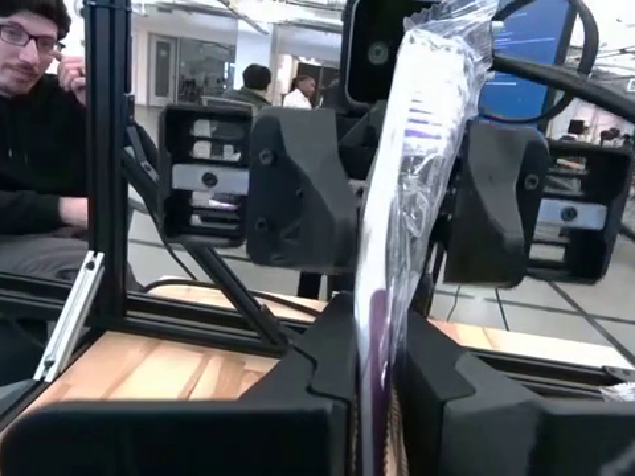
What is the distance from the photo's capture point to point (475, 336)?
2.232 ft

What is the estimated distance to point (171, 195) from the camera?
0.176 m

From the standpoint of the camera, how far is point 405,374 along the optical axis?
0.075 metres

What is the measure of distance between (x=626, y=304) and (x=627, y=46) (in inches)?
113.72

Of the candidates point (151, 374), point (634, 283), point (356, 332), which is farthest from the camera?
point (634, 283)

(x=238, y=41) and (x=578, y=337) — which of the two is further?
(x=238, y=41)

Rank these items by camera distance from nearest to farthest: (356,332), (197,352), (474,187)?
1. (356,332)
2. (474,187)
3. (197,352)

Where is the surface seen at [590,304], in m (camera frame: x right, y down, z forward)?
(2.040, 0.498, 3.144)

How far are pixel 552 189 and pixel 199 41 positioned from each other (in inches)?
183.68

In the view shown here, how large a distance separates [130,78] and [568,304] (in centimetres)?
338.8

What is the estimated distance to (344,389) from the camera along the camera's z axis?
6.2 cm

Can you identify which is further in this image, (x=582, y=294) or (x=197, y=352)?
(x=582, y=294)

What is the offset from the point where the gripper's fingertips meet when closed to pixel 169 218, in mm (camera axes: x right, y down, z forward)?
(-74, -27, 71)

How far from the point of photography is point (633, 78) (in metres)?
4.447

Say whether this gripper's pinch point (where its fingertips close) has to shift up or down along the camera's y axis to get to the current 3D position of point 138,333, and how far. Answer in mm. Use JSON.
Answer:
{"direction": "down", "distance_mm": 105}

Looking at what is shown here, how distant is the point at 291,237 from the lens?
0.510ft

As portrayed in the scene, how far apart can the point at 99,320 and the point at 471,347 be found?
0.523 meters

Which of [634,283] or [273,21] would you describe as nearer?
[634,283]

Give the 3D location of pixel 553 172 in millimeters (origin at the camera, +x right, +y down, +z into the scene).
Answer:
(94, -26, 168)

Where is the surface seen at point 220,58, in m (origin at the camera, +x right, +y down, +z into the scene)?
(-0.967, -1.786, 4.284)

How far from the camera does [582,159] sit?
6.51 inches

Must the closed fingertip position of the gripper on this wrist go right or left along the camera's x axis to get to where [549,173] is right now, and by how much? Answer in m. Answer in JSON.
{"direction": "right", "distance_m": 0.080}

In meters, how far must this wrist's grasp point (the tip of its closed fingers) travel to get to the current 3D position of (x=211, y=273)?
0.437

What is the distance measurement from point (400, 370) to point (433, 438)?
1.6cm

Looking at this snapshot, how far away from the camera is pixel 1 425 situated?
1.283 ft

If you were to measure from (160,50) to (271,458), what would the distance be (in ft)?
16.015

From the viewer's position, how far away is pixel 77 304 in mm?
491
